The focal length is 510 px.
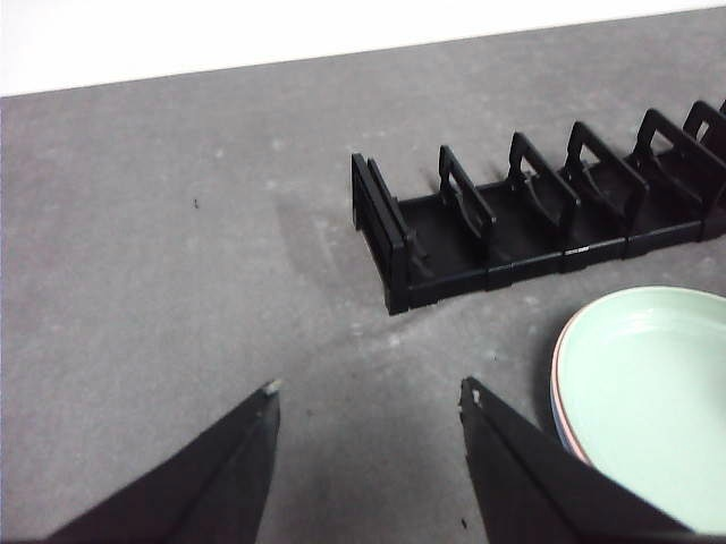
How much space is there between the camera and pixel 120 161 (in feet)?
1.850

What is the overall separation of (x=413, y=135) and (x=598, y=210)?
22.3 centimetres

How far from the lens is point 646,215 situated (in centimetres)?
47.0

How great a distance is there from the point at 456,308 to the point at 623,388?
133 millimetres

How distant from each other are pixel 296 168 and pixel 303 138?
5.5 centimetres

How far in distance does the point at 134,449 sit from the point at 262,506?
0.927 ft

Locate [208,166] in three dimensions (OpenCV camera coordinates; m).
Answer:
(-0.176, -0.115, 0.557)

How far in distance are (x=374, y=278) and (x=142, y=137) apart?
343 mm

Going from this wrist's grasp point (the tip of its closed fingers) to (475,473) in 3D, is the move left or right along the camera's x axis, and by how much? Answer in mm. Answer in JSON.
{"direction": "right", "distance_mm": 21}

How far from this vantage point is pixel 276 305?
1.402 ft

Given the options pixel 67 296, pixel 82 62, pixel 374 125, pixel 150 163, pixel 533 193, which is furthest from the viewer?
pixel 82 62

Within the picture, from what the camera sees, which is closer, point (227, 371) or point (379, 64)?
point (227, 371)

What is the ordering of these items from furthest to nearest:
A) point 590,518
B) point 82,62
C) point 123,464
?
point 82,62
point 123,464
point 590,518

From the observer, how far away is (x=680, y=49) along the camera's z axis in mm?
737

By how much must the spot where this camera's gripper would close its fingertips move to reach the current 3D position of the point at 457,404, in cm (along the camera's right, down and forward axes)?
(6.0, 6.4, 24.3)

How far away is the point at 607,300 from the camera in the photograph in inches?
15.11

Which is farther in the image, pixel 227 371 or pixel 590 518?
pixel 227 371

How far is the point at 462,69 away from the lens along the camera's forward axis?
699mm

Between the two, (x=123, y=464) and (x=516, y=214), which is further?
(x=516, y=214)

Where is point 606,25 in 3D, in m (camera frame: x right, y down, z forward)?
(0.357, -0.377, 0.788)

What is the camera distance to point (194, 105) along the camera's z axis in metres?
0.641

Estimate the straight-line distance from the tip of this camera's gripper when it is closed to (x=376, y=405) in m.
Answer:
0.251

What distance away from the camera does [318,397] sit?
37.0 centimetres

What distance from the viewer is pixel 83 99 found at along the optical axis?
653mm

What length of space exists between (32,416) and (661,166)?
58.1 cm

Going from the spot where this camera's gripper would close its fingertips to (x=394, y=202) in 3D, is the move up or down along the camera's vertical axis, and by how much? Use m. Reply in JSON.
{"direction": "up", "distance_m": 0.084}

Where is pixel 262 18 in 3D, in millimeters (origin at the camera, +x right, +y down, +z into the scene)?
(-142, -332, 675)
